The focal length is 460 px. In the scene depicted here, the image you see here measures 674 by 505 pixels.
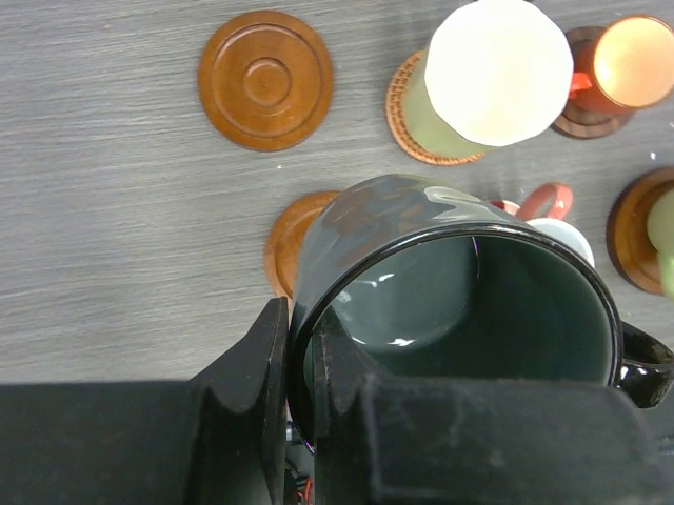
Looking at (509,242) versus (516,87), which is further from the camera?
(516,87)

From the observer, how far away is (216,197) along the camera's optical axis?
373 mm

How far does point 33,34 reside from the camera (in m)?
0.352

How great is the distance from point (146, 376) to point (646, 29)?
461 mm

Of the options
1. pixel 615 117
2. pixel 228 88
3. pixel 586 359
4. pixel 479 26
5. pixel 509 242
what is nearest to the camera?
pixel 586 359

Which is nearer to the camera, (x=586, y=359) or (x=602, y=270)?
(x=586, y=359)

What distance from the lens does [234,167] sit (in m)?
0.372

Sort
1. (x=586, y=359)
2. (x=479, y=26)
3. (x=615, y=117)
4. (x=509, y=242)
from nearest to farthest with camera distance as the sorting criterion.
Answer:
(x=586, y=359)
(x=509, y=242)
(x=479, y=26)
(x=615, y=117)

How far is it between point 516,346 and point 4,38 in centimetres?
43.6

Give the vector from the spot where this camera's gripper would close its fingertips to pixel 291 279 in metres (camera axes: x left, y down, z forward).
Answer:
(0.025, 0.003, 0.224)

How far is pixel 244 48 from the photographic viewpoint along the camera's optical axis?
1.170ft

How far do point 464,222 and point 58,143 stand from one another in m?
0.371

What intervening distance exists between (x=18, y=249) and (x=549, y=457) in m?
0.435

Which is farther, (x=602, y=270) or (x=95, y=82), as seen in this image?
(x=602, y=270)

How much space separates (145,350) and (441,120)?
296mm

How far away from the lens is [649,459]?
0.032m

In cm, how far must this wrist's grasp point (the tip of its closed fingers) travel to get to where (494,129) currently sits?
17.9

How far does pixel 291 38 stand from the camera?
35.8 cm

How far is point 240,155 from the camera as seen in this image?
1.220 ft

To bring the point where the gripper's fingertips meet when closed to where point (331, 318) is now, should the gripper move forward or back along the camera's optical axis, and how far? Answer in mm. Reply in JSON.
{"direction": "back", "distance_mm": 28}

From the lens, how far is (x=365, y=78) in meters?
0.376

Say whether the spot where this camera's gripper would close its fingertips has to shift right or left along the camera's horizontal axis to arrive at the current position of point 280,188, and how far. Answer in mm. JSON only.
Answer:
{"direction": "left", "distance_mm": 34}

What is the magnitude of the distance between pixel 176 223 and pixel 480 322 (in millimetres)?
274

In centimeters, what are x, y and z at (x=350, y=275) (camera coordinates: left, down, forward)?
(-0.3, 0.5, 10.8)

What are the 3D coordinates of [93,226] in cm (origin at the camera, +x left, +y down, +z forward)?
(20.4, -2.2, 36.6)

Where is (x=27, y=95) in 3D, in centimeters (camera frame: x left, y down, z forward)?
(25.4, -13.0, 35.5)

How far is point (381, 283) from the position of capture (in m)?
0.186
